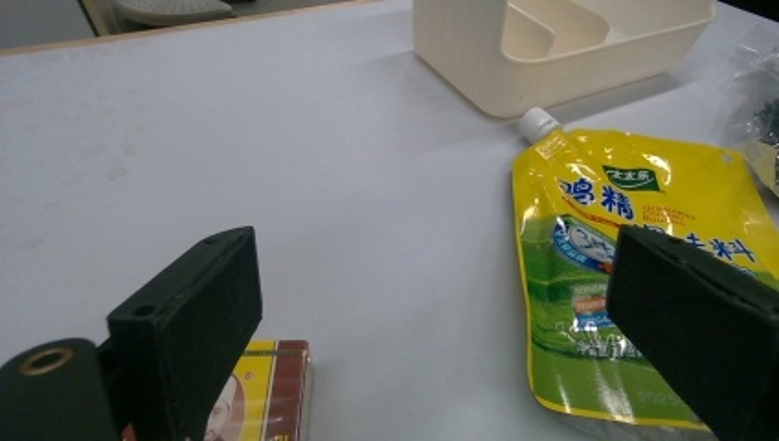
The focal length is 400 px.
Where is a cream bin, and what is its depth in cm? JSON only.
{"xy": [478, 83], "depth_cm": 27.6}
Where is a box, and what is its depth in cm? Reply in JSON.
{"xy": [270, 401], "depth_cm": 13.0}
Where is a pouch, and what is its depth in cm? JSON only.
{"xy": [579, 276], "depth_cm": 16.6}
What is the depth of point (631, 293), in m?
0.084
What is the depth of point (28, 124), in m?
0.255
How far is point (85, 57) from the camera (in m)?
0.314
